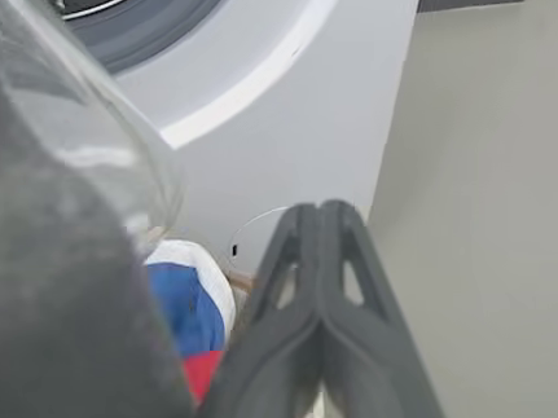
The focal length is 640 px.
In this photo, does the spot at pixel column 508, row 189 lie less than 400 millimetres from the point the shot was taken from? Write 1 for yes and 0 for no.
0
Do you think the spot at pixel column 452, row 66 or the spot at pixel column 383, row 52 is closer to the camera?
The spot at pixel column 383, row 52 is closer.
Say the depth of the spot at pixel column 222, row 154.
593 millimetres or so.
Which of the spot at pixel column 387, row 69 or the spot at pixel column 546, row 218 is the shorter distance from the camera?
It looks like the spot at pixel column 387, row 69 is nearer.
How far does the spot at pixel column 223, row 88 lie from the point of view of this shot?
552 millimetres or so.
